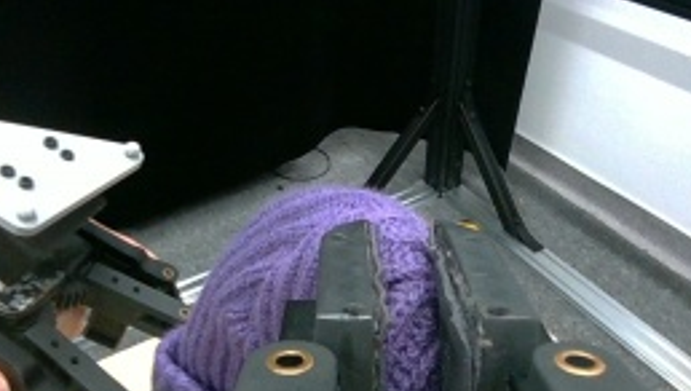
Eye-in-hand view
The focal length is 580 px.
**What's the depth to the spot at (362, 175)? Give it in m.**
1.81 metres.

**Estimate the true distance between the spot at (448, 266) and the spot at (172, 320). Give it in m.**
0.20 metres.

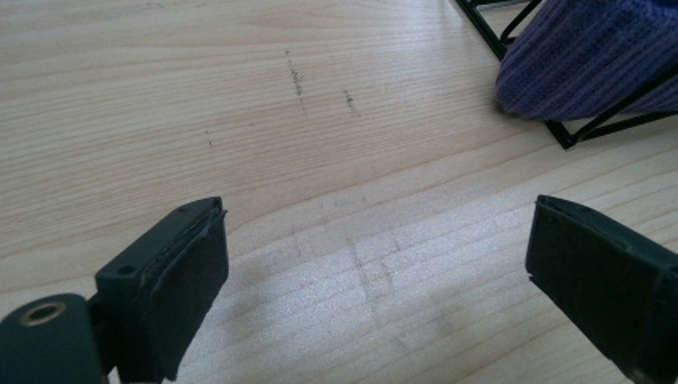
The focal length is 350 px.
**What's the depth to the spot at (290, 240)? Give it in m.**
0.13 metres.

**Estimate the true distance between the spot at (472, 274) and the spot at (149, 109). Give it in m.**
0.15 metres.

